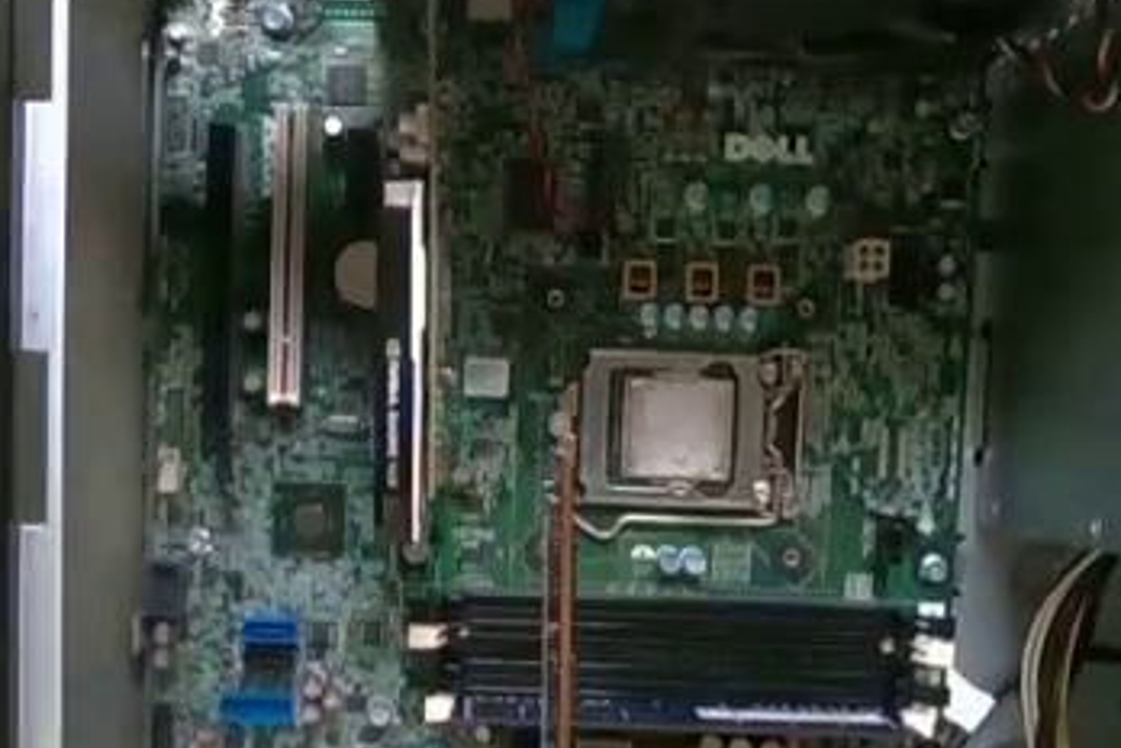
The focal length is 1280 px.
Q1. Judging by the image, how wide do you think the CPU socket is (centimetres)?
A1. 5.4

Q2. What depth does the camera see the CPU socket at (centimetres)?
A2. 37.8

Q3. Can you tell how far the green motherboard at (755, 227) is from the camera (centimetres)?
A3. 37.8

